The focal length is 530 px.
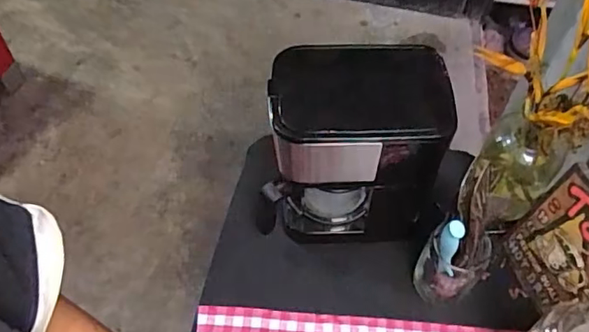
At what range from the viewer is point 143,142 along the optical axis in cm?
176.9

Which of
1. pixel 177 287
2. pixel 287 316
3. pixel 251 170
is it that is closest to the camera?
pixel 287 316

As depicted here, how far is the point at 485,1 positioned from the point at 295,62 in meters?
1.94

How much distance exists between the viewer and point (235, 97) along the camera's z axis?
74.23 inches

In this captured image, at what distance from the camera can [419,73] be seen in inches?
24.53

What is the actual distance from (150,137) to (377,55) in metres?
1.29

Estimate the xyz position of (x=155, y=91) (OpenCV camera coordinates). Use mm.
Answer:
(-465, -257, 1870)

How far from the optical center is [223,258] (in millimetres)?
754

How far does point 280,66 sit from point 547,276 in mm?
432

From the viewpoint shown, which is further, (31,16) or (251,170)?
(31,16)

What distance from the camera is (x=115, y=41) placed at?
204.1 cm

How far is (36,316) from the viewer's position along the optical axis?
0.35 m

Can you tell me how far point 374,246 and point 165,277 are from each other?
0.94m

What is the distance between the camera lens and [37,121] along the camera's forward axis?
1.85 meters

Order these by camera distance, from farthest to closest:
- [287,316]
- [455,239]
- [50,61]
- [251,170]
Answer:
[50,61], [251,170], [287,316], [455,239]

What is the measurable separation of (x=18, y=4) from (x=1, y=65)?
460 mm

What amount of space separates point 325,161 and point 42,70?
1.56 meters

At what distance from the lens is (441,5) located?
7.485 ft

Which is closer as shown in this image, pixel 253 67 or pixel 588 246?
pixel 588 246

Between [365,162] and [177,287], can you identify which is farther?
[177,287]

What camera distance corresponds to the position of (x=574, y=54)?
60.7 cm

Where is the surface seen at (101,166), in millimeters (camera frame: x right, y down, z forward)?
(-582, -1, 1715)

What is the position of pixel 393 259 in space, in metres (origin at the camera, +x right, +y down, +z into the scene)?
(0.137, 0.128, 0.734)
